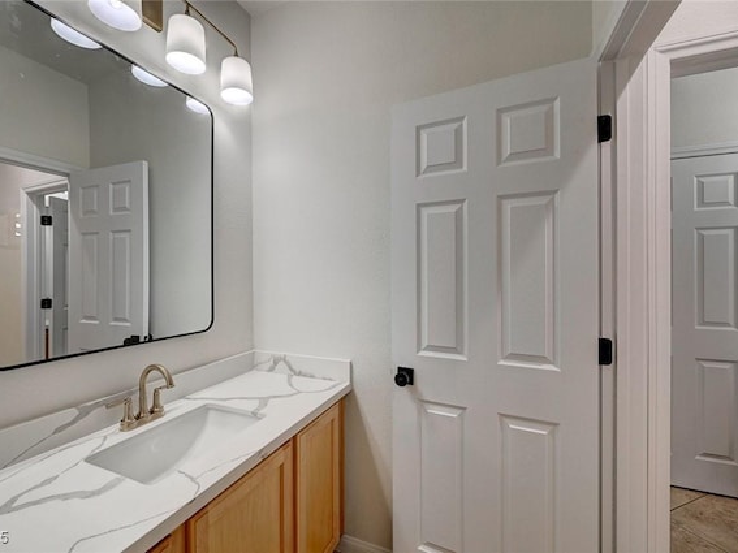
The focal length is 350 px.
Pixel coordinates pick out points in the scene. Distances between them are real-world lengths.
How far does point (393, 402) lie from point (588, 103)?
4.21 ft

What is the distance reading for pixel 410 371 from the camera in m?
1.41

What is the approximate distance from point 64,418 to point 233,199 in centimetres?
110

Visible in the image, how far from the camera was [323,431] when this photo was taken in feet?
4.60

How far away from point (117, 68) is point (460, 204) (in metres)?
1.32

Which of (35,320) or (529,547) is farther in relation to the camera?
(529,547)

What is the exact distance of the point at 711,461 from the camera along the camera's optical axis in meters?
2.15

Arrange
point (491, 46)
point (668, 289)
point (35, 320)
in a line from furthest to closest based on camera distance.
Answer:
point (491, 46) > point (668, 289) > point (35, 320)

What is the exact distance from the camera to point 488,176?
128cm

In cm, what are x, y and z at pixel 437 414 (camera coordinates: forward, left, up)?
(138, -27, -54)

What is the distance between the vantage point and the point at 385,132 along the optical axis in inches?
60.8

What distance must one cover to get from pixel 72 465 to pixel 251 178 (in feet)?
4.57

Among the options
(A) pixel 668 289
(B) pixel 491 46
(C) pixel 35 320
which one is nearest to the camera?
(C) pixel 35 320

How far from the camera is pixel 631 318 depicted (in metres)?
1.15

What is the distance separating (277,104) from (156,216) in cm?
85

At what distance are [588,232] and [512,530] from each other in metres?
1.07

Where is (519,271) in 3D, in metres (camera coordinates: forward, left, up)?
(1.25, -0.53, 0.02)

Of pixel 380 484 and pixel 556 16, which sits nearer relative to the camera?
pixel 556 16

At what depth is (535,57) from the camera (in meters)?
1.33

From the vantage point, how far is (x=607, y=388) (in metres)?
1.17

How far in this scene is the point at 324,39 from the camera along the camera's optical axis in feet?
5.47

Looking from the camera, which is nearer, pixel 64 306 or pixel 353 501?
pixel 64 306

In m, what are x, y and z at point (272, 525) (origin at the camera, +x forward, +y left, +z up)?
(1.09, 0.31, -0.79)
